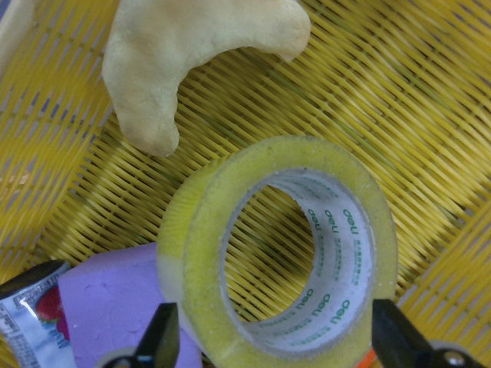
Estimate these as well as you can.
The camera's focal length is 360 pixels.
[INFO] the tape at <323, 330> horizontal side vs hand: right
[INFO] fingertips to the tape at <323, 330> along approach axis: 12 mm
